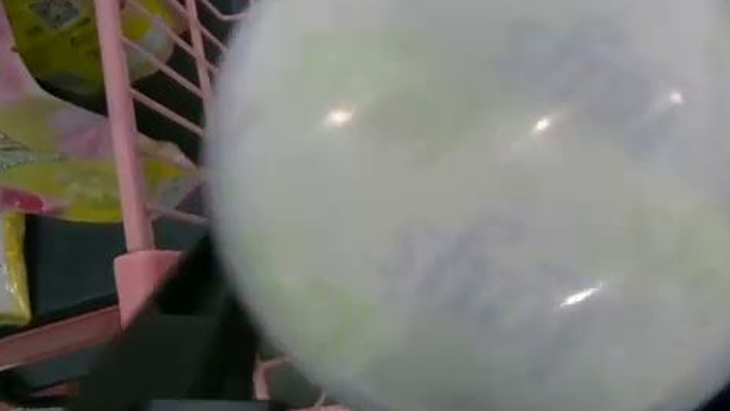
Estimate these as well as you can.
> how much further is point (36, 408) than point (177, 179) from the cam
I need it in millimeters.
520 millimeters
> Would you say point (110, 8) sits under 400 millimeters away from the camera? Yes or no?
Yes
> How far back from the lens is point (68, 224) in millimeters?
410 millimeters
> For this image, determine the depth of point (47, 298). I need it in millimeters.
408 millimeters
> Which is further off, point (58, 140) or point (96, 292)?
Point (96, 292)
